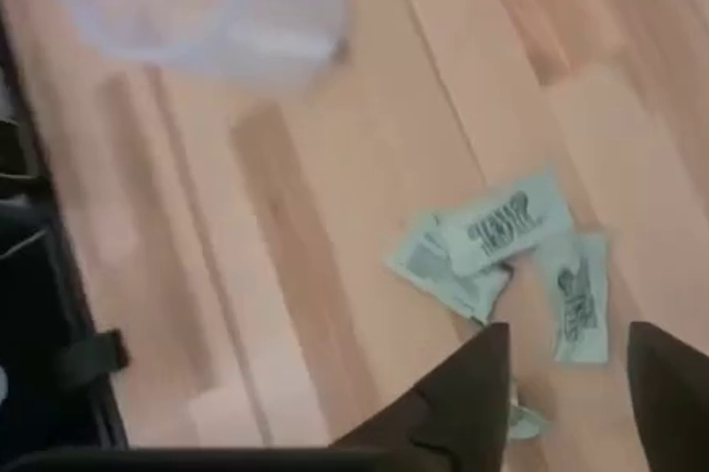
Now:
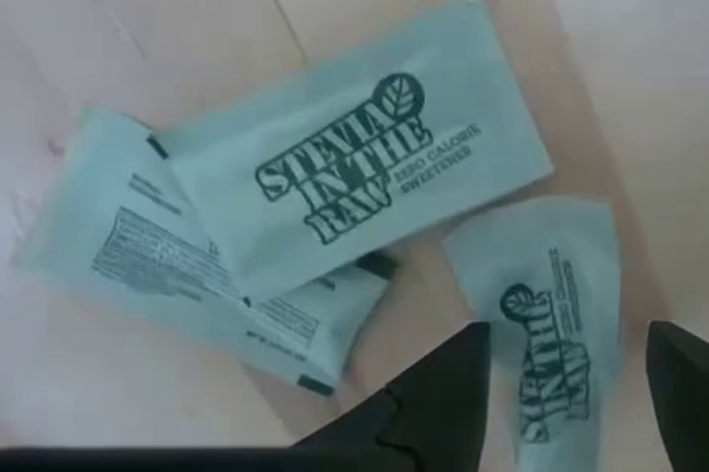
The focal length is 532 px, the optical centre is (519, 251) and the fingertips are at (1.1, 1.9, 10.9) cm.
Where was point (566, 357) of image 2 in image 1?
[583, 302]
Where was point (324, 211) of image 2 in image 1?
[488, 243]
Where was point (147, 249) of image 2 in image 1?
[425, 260]
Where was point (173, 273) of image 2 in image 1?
[432, 270]
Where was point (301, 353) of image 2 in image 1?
[473, 306]
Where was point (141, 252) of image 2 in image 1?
[423, 262]
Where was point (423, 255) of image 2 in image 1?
[524, 265]
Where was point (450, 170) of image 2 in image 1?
[535, 228]
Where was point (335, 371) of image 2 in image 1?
[485, 315]
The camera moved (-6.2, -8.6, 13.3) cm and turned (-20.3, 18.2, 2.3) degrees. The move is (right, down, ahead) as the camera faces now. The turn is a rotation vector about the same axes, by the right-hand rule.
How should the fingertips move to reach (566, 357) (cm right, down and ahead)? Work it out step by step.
Same point in image 1: (583, 302)
Lens distortion: small
Corrected for the turn = (583, 302) rotated by (20.3, -18.2, -2.3) degrees = (408, 109)
Shift in y = 109 - 357 = -248 px
Pixels from centre = 109 - 251 = -142 px
Depth = (focal length * move down - pixels from centre * move ahead) / shift = (532 * (-8.6) - (-142) * 13.3) / (-248) = (-4575.2 - (-1888.6)) / (-248) = -2686.6 / (-248) = 10.8 cm
Right of the camera = (x - centre x) * depth / focal length = (566 - 519) * 10.8 / 532 = 1.0 cm
Down from the camera = (y - centre y) * depth / focal length = (357 - 251) * 10.8 / 532 = 2.2 cm
From the fingertips = (right, down, depth) - fingertips = (1.0, 2.2, 10.8) - (1.1, 1.9, 10.9) = (-0.1, 0.3, -0.1) cm
Would the fingertips close on that exact spot? yes
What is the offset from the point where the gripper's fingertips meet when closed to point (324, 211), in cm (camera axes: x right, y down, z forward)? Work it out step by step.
Same point in image 1: (488, 243)
Lens distortion: small
Corrected for the turn = (488, 243) rotated by (20.3, -18.2, -2.3) degrees = (293, 40)
Shift in y = 40 - 211 = -171 px
Pixels from centre = 40 - 251 = -211 px
Depth = (focal length * move down - pixels from centre * move ahead) / shift = (532 * (-8.6) - (-211) * 13.3) / (-171) = (-4575.2 - (-2806.3)) / (-171) = -1768.9 / (-171) = 10.3 cm
Right of the camera = (x - centre x) * depth / focal length = (324 - 519) * 10.3 / 532 = -3.8 cm
Down from the camera = (y - centre y) * depth / focal length = (211 - 251) * 10.3 / 532 = -0.8 cm
From the fingertips = (right, down, depth) - fingertips = (-3.8, -0.8, 10.3) - (1.1, 1.9, 10.9) = (-4.9, -2.7, -0.6) cm
Would the fingertips close on that exact spot? no
